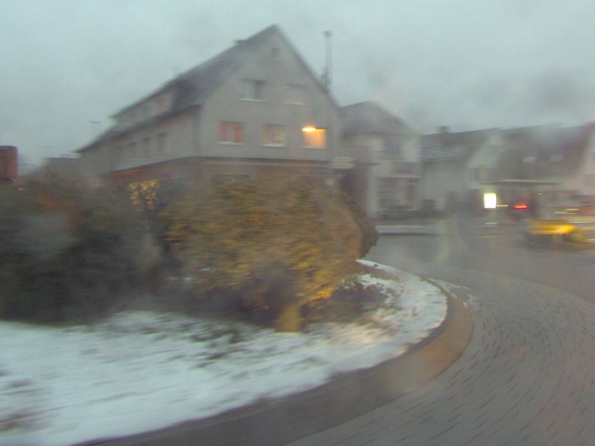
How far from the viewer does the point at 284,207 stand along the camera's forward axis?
19.1 ft

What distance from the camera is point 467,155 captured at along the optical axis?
171 ft

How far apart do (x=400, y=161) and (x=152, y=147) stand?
19.1 meters

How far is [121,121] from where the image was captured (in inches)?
2081

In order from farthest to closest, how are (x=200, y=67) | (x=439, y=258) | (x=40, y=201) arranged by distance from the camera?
(x=200, y=67)
(x=439, y=258)
(x=40, y=201)

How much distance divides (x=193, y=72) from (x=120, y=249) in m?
37.6

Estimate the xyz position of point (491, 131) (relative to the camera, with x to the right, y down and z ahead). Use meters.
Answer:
(18.22, -8.30, 53.95)

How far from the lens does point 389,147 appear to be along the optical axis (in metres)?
45.0

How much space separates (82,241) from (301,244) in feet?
7.23

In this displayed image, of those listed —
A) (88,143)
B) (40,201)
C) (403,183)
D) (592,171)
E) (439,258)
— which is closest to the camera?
(40,201)

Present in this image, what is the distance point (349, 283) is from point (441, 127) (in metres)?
51.9

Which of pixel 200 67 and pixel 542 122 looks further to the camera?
pixel 200 67

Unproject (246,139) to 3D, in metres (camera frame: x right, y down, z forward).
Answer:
(-3.26, -5.18, 37.58)

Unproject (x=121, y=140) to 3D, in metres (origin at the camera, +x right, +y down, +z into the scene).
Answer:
(-15.58, -7.06, 51.97)

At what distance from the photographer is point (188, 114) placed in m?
38.0

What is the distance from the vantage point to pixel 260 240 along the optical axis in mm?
5709

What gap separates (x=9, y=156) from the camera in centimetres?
869

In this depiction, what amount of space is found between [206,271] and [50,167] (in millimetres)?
3445

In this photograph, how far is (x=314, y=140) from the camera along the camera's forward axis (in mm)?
40577

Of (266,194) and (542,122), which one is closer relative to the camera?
(266,194)

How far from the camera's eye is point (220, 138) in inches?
1455

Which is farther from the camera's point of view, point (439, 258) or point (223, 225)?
point (439, 258)

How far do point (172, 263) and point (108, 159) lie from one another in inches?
1981
